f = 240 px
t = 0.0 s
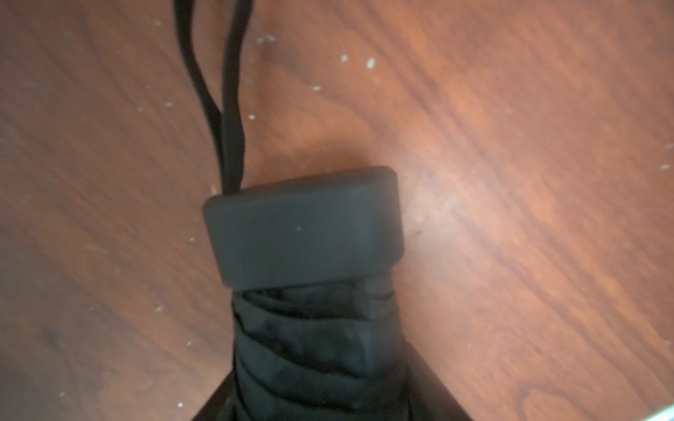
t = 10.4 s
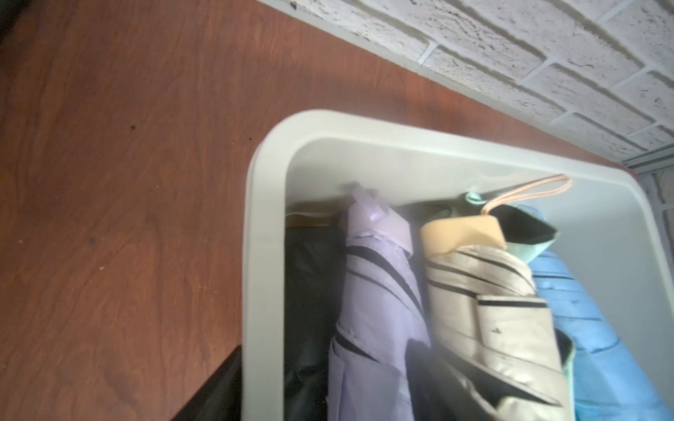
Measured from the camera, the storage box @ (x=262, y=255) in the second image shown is 3 in away.
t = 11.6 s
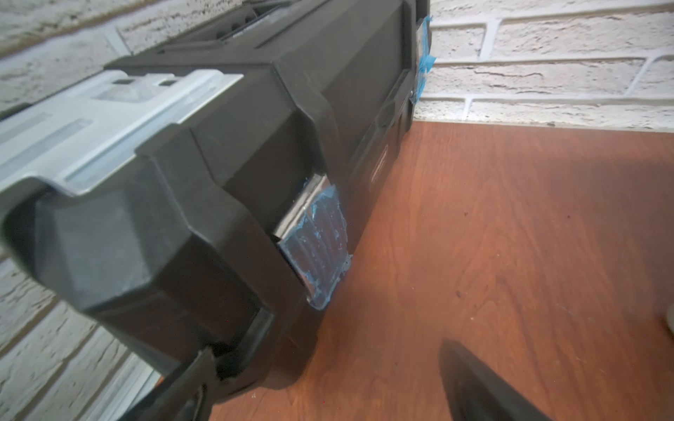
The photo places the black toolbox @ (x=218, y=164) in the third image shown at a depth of 3 in.
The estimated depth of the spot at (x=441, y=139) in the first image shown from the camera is 3 in.
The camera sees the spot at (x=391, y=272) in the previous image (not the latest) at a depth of 5 in.
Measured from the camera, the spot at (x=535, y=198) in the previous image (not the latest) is 7 in away.
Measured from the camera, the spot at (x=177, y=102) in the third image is 4 in away.
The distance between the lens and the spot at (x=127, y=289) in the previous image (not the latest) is 7 in.
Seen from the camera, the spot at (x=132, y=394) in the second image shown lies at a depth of 7 in.
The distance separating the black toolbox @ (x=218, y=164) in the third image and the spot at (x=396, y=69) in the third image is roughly 8 in.
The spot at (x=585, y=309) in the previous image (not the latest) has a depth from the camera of 6 in.
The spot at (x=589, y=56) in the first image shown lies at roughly 3 in from the camera.
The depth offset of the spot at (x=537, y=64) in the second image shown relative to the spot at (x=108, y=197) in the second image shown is 7 in.
